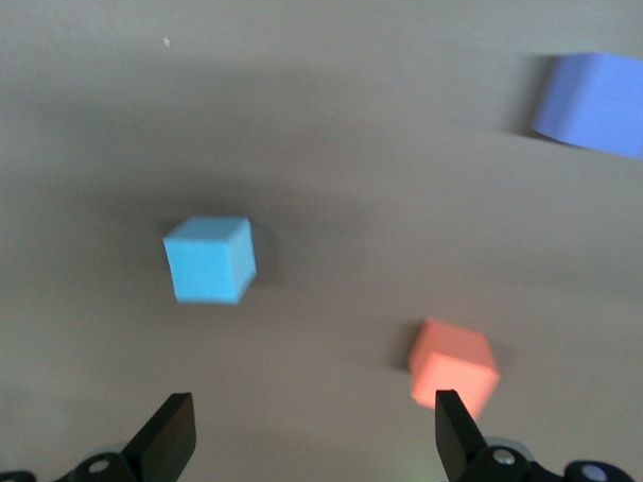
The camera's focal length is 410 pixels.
forward gap from fingertips along the gripper's pointing direction to the plain orange block at (451, 358) (metres) = 0.216
the blue block at (609, 103) approach-axis distance ahead of gripper (metres) = 0.131
left/right shift for the plain orange block at (451, 358) (metres; count right as positive) = 0.116
